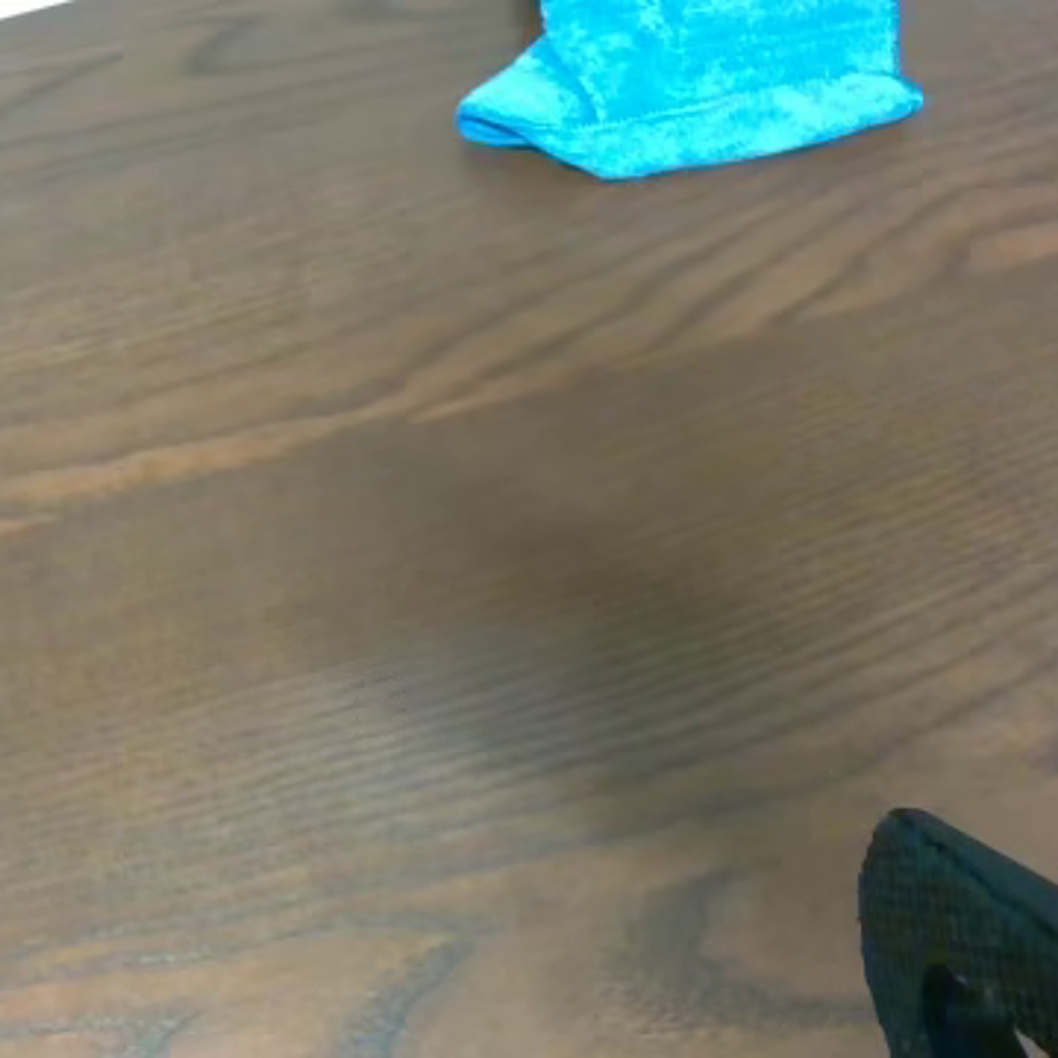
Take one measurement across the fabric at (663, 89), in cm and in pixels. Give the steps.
True size ≈ 18.5 cm
Endpoints: (477, 89), (915, 89)
Size in the image = 915 - 477 = 438 px
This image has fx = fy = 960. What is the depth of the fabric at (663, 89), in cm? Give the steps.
Depth = focal length * true size / size in the image = 960 * 18.5 / 438 = 40.5 cm
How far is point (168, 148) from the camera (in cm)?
46.2
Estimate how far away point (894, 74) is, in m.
0.403
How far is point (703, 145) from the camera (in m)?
0.404
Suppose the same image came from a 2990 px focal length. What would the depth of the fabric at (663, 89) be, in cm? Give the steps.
Depth = focal length * true size / size in the image = 2990 * 18.5 / 438 = 126.3 cm
